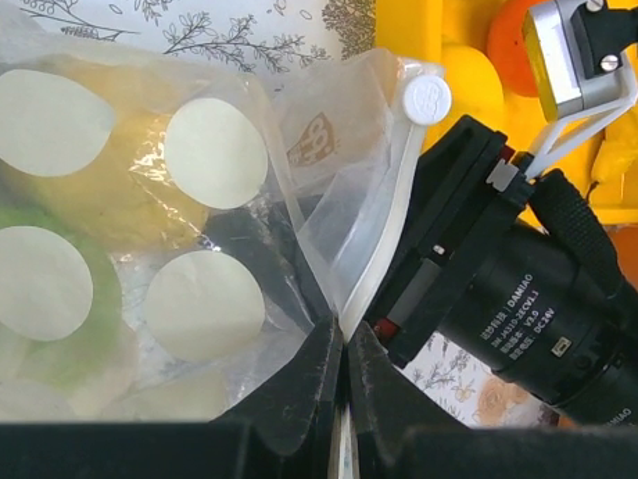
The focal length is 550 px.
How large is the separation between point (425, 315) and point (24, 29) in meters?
0.192

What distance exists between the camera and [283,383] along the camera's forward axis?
0.094m

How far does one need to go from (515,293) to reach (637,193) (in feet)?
1.411

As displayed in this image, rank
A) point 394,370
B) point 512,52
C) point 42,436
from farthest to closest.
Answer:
1. point 512,52
2. point 394,370
3. point 42,436

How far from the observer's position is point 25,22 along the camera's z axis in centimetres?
23.0

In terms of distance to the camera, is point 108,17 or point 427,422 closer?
point 427,422

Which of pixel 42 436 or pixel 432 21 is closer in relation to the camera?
pixel 42 436

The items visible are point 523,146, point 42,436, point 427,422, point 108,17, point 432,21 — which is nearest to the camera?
point 42,436

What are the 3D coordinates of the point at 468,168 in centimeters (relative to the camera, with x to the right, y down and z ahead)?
(5.1, -2.4, 18.4)

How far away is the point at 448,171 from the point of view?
0.188 metres

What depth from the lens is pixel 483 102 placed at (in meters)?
0.314

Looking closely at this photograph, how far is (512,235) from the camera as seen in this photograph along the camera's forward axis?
0.646ft

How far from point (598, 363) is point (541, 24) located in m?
0.120

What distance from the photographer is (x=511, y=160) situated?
0.664 feet

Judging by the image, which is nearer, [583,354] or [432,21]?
[583,354]

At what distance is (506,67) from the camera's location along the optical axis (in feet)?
1.227

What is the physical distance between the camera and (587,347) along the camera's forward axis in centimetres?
18.8

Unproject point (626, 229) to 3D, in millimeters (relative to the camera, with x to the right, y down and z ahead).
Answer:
(289, -9, 494)

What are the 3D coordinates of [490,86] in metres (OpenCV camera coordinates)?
(0.101, -0.090, 0.319)

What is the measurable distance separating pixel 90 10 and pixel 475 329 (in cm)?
21.5

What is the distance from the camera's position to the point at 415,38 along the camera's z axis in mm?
298

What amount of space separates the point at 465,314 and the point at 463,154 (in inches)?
2.30
